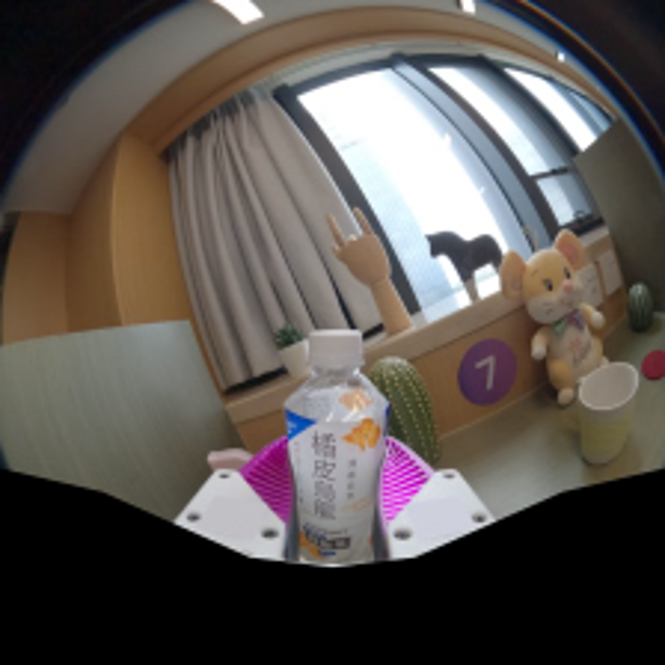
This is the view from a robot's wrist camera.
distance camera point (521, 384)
Approx. 37.0 centimetres
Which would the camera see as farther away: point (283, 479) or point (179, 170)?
Point (179, 170)
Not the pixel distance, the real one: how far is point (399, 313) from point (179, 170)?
Approx. 119.8 centimetres
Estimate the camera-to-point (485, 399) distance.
Approx. 38.6 centimetres
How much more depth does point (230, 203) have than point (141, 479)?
Approx. 53.7 centimetres
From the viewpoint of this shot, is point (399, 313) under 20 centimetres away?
No
